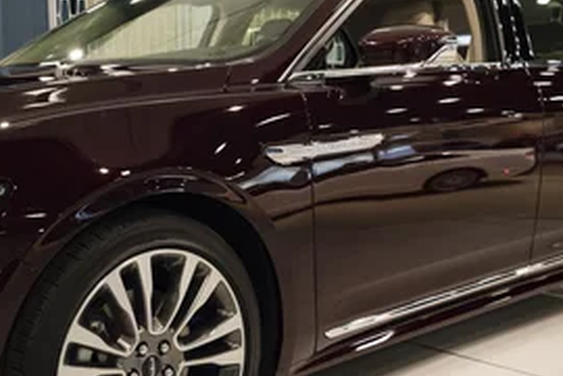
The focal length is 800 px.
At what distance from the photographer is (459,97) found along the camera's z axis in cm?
233

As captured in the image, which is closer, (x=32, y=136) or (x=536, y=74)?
(x=32, y=136)

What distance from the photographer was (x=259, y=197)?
1.77 meters

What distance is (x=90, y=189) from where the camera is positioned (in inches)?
57.4

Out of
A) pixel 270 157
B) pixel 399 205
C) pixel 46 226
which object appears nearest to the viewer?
pixel 46 226

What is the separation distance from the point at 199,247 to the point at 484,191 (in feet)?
3.42

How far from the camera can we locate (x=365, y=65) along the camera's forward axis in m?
2.09

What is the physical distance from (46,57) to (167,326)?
1.12 meters

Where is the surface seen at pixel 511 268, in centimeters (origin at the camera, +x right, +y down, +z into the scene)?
(70, 25, 262)

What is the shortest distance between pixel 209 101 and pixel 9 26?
1597 cm

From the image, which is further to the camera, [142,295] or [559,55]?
[559,55]

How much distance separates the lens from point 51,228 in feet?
4.57

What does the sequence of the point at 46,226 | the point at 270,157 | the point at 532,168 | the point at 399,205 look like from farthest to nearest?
the point at 532,168
the point at 399,205
the point at 270,157
the point at 46,226

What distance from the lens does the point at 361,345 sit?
210 centimetres

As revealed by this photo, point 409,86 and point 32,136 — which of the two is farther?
point 409,86

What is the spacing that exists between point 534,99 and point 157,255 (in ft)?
4.83

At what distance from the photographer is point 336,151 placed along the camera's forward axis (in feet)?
6.38

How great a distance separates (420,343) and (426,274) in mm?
675

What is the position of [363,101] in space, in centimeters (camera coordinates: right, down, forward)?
(20, -21, 205)

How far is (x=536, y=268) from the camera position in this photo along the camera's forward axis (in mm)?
2741

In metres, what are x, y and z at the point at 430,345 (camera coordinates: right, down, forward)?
(0.50, 0.54, 2.85)

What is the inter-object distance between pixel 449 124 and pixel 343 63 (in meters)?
0.36

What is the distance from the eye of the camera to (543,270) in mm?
2773
